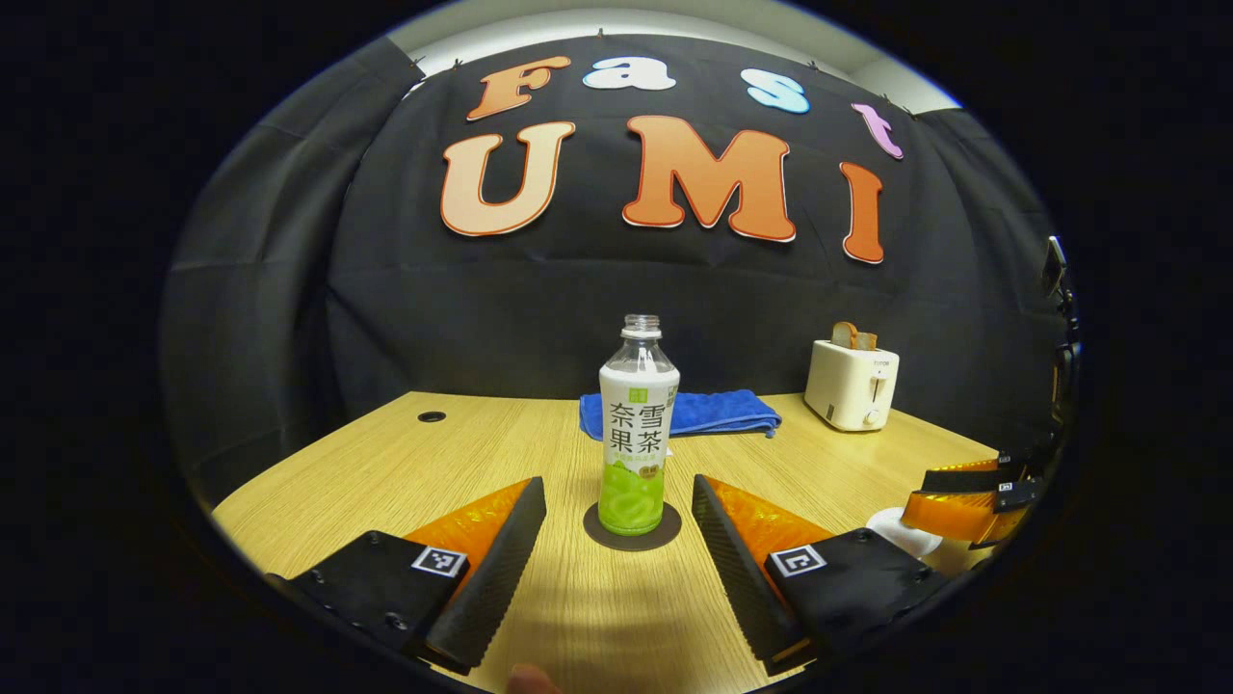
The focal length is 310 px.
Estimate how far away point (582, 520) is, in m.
0.19
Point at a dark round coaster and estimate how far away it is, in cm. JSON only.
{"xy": [657, 538], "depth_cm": 16.3}
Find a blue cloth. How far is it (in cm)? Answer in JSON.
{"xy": [713, 413], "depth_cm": 36.7}
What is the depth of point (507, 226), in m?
0.38
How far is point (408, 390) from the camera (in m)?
0.44
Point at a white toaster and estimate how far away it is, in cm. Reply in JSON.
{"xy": [850, 388], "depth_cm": 27.8}
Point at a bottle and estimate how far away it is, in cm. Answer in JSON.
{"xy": [640, 377], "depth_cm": 13.9}
